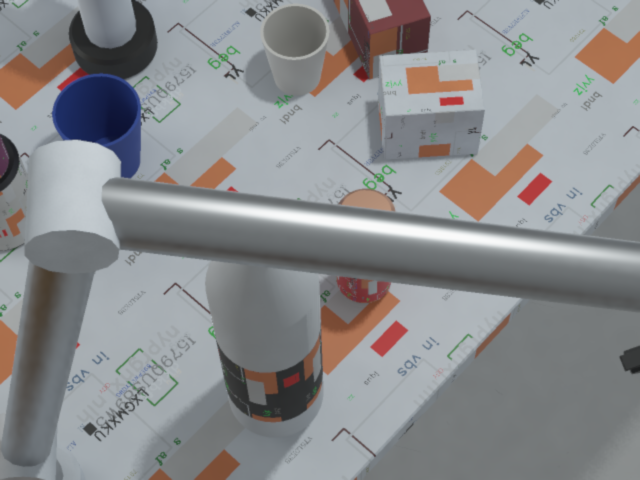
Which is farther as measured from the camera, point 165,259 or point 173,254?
point 165,259

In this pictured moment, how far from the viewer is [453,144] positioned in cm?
134.9

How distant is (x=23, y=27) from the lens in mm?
1452

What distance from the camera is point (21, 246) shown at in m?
1.328

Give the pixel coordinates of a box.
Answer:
(430, 104)

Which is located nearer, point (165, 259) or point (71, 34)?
point (165, 259)

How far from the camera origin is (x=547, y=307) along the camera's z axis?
7.301 ft

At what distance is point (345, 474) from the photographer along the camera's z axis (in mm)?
1215

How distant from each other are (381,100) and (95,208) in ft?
2.088

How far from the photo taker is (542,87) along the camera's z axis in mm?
1405

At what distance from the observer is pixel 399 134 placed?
4.351ft

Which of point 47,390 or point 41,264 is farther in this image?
point 47,390

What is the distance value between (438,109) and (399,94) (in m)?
0.041

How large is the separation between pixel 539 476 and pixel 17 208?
3.609ft

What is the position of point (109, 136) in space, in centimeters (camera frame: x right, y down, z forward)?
(-21.4, -10.5, 138.1)

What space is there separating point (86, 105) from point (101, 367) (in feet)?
0.859

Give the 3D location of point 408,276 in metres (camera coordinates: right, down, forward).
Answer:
(0.050, 0.021, 0.766)

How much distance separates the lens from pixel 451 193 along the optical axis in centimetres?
134.8
